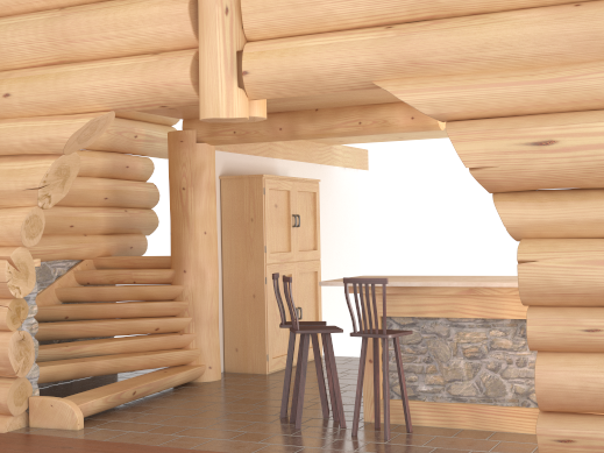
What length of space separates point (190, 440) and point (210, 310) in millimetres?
3560

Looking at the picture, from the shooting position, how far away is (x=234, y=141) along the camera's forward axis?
463 inches

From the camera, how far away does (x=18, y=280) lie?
8.91 m

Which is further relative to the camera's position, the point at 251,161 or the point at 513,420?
the point at 251,161

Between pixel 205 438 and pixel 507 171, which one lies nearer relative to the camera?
pixel 507 171

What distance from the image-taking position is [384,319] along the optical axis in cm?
853

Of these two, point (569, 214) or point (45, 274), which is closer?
point (569, 214)

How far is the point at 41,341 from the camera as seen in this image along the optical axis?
11355 millimetres

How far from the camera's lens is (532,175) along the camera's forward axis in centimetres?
708

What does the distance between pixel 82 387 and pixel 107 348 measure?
85 centimetres

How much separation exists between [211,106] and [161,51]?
82 centimetres

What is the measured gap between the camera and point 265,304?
1243cm

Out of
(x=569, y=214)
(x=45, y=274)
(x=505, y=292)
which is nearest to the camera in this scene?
(x=569, y=214)

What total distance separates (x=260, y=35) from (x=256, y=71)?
0.32 metres

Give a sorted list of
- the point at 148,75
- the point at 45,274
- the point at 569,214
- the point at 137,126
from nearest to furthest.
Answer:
the point at 569,214 < the point at 148,75 < the point at 45,274 < the point at 137,126

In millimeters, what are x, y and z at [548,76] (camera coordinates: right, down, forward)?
(1623, -995, 7093)

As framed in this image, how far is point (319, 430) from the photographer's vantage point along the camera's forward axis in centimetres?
891

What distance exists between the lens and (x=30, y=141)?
872 cm

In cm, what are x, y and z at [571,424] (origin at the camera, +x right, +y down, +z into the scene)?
(176, 130, 703)

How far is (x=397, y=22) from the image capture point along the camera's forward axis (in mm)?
7614

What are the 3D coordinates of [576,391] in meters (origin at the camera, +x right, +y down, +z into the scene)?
(1.78, 1.08, 6.97)

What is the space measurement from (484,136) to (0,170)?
4.28 m

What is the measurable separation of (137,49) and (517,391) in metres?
4.25
